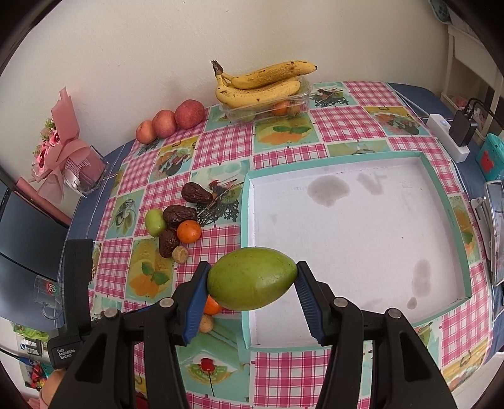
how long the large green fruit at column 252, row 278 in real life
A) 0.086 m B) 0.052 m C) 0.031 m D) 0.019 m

B) 0.052 m

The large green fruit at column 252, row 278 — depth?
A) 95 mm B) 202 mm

A) 95 mm

